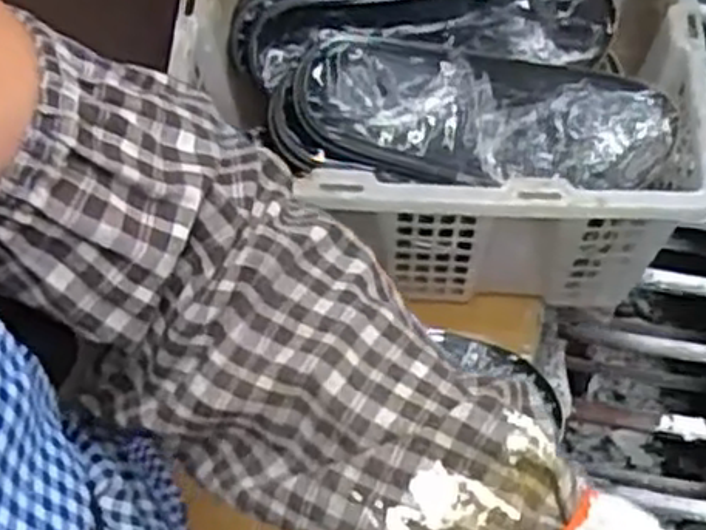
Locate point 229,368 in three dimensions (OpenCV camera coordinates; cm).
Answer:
(-4.8, 4.0, 39.5)

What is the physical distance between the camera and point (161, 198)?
0.356 metres

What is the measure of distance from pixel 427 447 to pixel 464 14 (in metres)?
0.398

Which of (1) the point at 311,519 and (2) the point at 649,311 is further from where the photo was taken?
(2) the point at 649,311

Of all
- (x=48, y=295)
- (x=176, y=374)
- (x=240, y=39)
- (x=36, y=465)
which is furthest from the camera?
(x=240, y=39)

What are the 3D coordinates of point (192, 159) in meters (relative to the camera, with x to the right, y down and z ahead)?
(-0.057, -0.037, 0.369)

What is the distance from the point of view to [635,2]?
0.805 m

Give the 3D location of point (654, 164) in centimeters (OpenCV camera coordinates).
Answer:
(19.7, -6.6, 65.5)

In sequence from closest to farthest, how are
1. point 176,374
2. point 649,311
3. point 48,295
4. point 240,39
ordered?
point 48,295, point 176,374, point 240,39, point 649,311

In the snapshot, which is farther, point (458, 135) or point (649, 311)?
point (649, 311)

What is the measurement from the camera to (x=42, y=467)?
1.058 feet

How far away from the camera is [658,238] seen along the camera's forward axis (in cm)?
65.5

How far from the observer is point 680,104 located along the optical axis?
648 mm

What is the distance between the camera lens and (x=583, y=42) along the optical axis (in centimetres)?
69.9

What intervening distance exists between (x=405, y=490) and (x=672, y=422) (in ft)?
1.490

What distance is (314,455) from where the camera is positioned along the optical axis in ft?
1.300

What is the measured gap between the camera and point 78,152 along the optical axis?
334 mm

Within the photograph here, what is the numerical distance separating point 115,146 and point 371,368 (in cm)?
12.6

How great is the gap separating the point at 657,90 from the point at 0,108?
46.8 centimetres

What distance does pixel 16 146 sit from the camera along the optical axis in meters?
0.318

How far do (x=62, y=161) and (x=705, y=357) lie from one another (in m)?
0.597

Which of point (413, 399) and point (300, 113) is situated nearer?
point (413, 399)

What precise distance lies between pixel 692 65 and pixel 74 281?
44.8 centimetres
